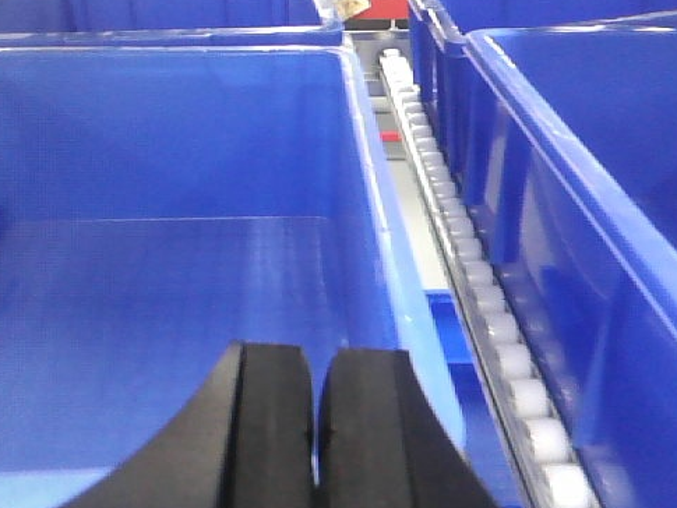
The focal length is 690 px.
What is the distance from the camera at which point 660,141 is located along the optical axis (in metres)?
0.660

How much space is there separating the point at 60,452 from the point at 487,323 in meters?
0.320

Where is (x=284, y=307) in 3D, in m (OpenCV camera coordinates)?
(-0.042, 0.042, 0.531)

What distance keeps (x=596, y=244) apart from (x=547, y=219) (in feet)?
0.263

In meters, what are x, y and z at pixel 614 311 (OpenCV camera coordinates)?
(0.142, 0.030, 0.366)

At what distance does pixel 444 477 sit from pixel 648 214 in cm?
64.1

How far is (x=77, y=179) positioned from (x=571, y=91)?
44.5 cm

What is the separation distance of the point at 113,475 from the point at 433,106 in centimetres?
75.8

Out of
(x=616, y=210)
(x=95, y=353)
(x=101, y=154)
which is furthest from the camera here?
(x=101, y=154)

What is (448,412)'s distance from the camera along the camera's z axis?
23.8cm

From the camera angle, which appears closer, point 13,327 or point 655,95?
point 13,327

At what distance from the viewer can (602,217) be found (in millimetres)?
359

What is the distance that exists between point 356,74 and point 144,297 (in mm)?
239

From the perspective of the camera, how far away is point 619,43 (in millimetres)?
604

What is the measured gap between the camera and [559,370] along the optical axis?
463 mm

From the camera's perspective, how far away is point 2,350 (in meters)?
0.481

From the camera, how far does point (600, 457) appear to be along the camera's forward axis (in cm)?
40.6

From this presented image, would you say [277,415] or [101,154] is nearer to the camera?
[277,415]

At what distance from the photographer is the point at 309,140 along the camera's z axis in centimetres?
59.3

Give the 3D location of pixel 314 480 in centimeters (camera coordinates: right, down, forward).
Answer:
(-0.3, 2.9, 9.0)

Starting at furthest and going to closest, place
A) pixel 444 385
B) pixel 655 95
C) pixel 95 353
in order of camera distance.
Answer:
pixel 655 95, pixel 95 353, pixel 444 385

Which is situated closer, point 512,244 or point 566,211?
point 566,211

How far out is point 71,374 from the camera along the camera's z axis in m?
0.464
